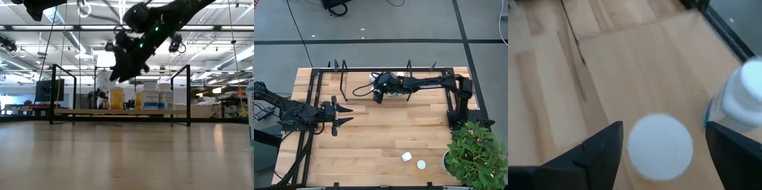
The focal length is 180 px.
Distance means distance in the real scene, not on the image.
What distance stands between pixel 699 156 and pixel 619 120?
94 millimetres

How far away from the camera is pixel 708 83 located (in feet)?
0.75

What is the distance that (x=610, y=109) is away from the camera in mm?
211

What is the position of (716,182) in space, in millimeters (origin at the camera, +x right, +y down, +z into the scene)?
(81, 87, 172)

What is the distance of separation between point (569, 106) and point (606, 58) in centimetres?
8.6

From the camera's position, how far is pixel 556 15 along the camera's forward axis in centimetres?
35.2

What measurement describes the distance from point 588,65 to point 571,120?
0.255 feet

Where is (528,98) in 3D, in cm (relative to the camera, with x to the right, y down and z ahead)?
(-14.9, 0.6, 26.6)

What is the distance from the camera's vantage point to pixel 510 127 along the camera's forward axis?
9.68 inches

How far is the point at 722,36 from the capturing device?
11.90 inches

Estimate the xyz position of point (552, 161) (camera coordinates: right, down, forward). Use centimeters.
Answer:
(-2.8, 2.2, 6.3)

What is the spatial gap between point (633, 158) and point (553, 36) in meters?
0.29

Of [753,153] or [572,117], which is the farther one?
[572,117]

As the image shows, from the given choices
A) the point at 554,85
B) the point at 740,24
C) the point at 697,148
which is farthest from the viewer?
the point at 740,24

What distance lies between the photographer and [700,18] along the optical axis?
0.29 metres

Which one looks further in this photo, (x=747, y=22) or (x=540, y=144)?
(x=747, y=22)

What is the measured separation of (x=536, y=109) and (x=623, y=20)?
0.712 feet

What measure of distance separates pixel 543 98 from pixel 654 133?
0.20 m

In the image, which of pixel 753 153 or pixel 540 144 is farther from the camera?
pixel 540 144

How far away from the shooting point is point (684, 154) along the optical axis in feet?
0.40

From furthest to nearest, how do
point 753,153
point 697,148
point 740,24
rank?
1. point 740,24
2. point 697,148
3. point 753,153

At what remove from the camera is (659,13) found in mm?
360

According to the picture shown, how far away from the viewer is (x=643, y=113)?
20.8cm
